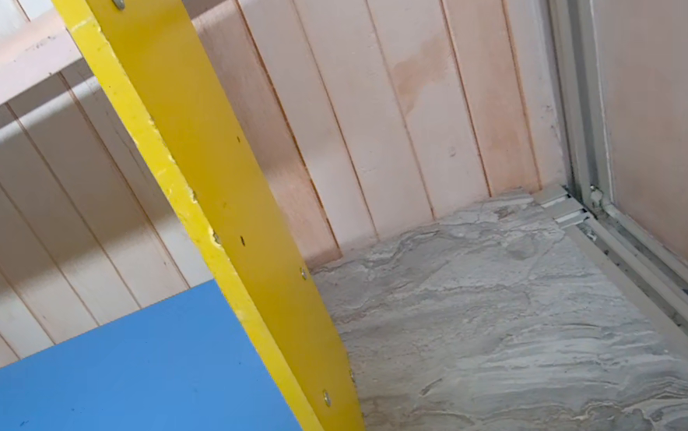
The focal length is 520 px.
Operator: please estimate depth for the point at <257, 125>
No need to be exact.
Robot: About 24 inches.
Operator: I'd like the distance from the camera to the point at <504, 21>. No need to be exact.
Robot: About 23 inches.
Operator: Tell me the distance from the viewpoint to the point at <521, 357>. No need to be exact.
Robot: About 20 inches.
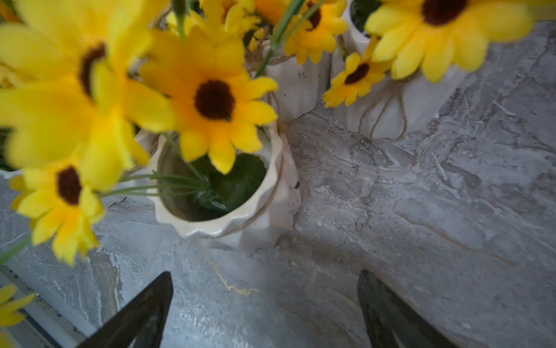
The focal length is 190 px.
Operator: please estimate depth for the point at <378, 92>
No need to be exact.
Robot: About 5 inches.
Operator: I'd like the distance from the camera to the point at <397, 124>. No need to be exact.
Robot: About 6 inches.
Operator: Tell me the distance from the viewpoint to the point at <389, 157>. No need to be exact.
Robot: About 6 inches.
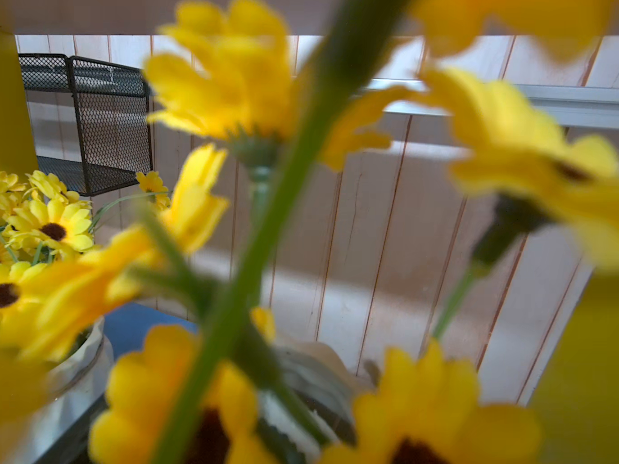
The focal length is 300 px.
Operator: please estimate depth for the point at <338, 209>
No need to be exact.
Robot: About 17 inches.
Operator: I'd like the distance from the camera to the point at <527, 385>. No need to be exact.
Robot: About 17 inches.
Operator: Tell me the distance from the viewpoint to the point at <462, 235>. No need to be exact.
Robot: About 15 inches.
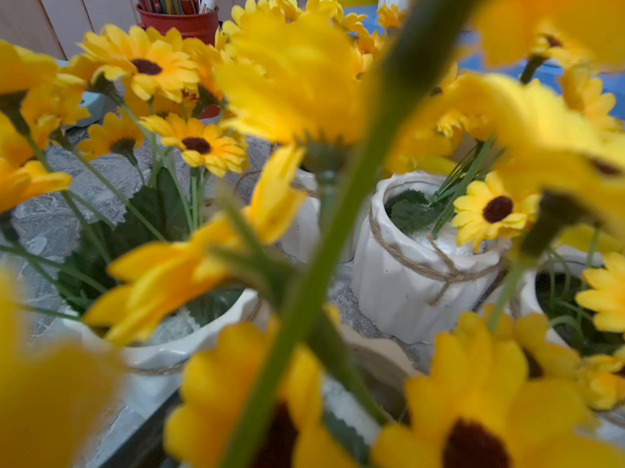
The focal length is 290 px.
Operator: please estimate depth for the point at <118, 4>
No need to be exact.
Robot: About 19 inches.
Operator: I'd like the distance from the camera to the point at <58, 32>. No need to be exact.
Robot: About 17 inches.
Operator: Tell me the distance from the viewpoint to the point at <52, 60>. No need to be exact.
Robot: About 4 inches.
